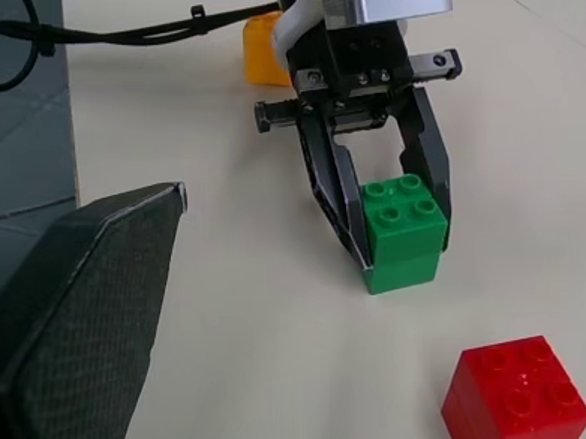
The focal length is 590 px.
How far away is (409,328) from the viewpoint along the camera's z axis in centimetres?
23.9

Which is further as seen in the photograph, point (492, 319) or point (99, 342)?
point (492, 319)

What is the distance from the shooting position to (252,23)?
1.129ft

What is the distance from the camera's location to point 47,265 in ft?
0.224

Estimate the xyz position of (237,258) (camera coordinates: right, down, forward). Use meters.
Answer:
(-0.023, 0.016, 0.264)

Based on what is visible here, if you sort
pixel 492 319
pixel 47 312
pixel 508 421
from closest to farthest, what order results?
pixel 47 312
pixel 508 421
pixel 492 319

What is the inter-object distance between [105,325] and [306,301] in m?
0.177

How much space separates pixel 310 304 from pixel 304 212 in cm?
5.6

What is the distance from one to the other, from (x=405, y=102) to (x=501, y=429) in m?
0.154

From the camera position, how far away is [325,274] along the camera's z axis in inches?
10.17

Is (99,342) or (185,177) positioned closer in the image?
(99,342)

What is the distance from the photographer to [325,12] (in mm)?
212

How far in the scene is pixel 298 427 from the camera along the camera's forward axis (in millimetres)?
208

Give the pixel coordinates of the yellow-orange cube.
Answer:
(263, 51)

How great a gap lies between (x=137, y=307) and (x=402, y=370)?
160 millimetres

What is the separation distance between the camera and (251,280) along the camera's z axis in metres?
0.255

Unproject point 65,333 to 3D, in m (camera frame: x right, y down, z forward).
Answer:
(-0.023, 0.012, 0.065)

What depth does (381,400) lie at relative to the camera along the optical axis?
8.51 inches
